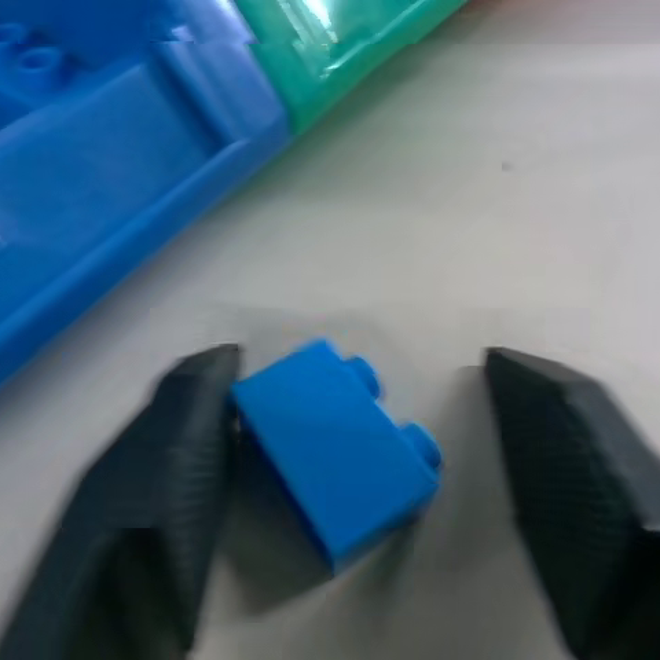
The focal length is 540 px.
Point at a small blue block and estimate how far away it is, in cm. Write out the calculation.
Location: (358, 473)
Opposite edges: (282, 478), (387, 414)
Span in the image = √((387 - 282)² + (478 - 414)²) = 123 px
Actual span ≈ 2.0 cm
Depth = focal length × actual span / span in the image = 540 × 2.0 / 123 = 8.8 cm
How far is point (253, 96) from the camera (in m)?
0.10
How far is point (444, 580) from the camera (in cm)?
8.6
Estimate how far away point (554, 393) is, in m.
0.08
